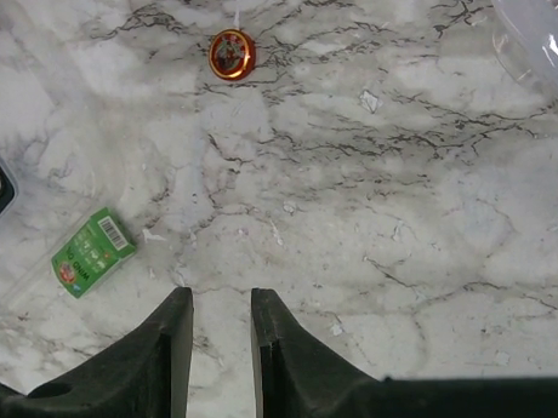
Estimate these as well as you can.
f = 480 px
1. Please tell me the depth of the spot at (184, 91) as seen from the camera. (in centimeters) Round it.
28 centimeters
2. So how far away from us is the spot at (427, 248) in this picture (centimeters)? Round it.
24 centimeters
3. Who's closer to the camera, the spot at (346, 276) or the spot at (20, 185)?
the spot at (346, 276)
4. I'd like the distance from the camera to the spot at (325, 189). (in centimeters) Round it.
26 centimeters
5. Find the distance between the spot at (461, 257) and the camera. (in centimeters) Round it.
24 centimeters
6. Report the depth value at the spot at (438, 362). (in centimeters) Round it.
25 centimeters
